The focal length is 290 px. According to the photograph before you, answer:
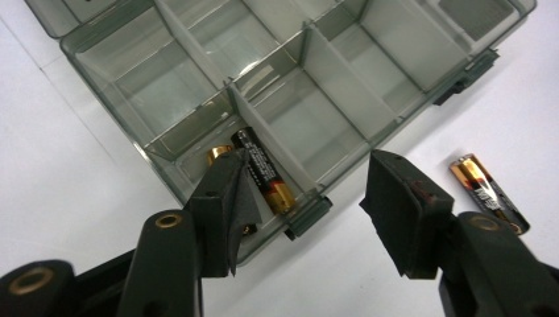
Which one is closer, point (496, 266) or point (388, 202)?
point (496, 266)

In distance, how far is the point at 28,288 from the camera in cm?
5.2

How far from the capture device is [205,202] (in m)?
0.074

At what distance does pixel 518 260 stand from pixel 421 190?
2.5cm

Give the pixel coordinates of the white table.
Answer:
[78,198]

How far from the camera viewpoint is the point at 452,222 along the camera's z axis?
0.072 meters

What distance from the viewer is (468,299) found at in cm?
6.4

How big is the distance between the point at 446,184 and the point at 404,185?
187mm

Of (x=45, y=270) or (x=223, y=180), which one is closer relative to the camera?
(x=45, y=270)

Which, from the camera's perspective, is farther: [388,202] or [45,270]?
[388,202]

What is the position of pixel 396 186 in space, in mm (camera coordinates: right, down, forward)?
(34, 8, 84)

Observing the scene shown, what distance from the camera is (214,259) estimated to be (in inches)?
3.03

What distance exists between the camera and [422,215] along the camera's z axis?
0.072 metres

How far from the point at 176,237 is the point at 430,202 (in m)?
0.062

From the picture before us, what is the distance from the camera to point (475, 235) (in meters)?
0.064

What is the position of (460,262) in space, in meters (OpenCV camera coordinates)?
(0.042, 0.024, 0.066)

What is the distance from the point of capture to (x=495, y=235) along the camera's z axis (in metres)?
0.064
